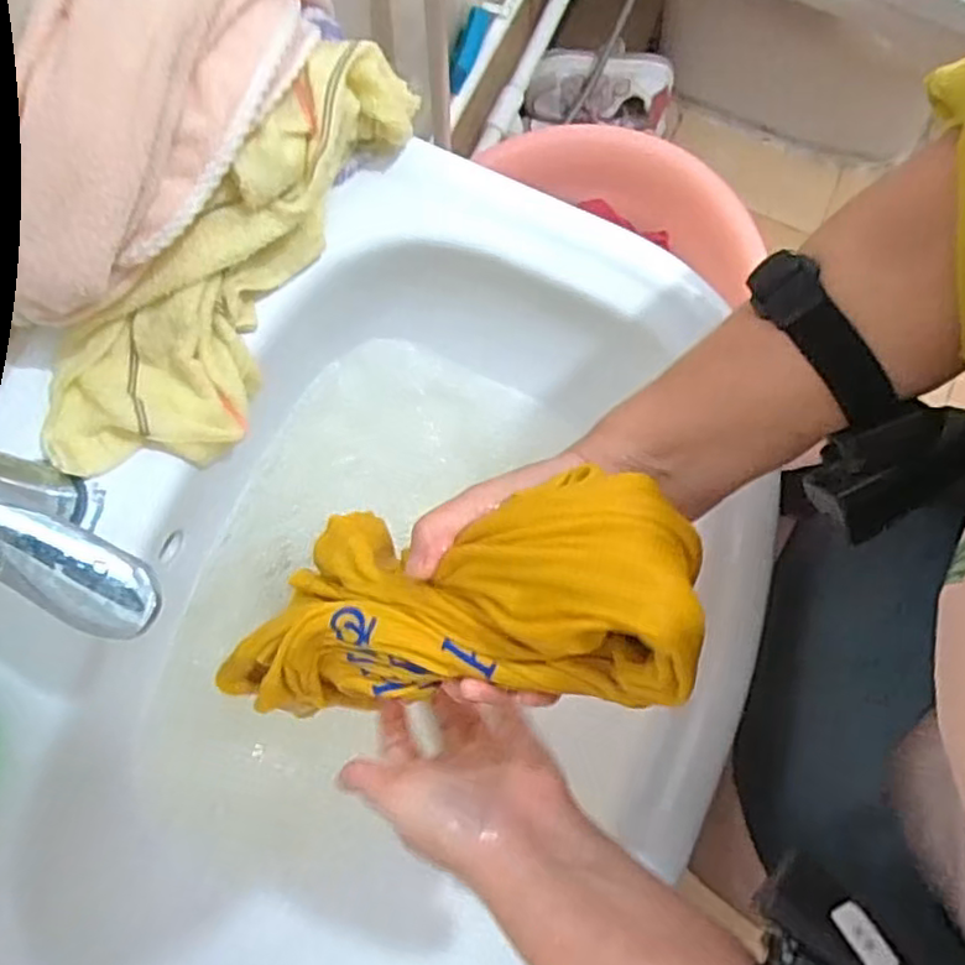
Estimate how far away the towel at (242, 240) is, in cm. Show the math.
Endpoints: (405, 82), (69, 474)
True size ≈ 28.0 cm
Size in the image = √((405 − 69)² + (474 − 82)²) = 516 px
Focal length ≈ 780 px
Depth = focal length × true size ÷ size in the image = 780 × 28.0 ÷ 516 = 42.3 cm
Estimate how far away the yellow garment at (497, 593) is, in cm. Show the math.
Endpoints: (229, 654), (704, 642)
True size ≈ 20.3 cm
Size in the image = √((704 − 229)² + (654 − 642)²) = 475 px
Depth = focal length × true size ÷ size in the image = 780 × 20.3 ÷ 475 = 33.3 cm
